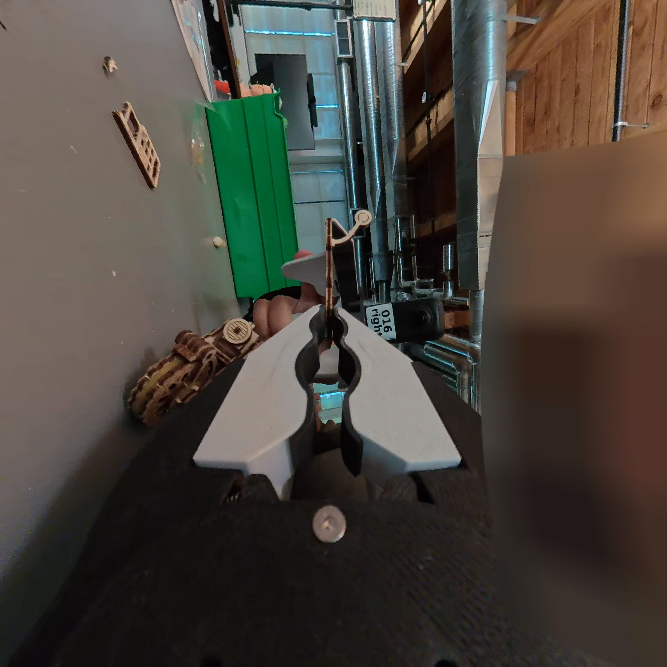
[request] Check the photo: how much farther is pixel (527, 21) than pixel (60, 420) in cm?
[reply] 214.6
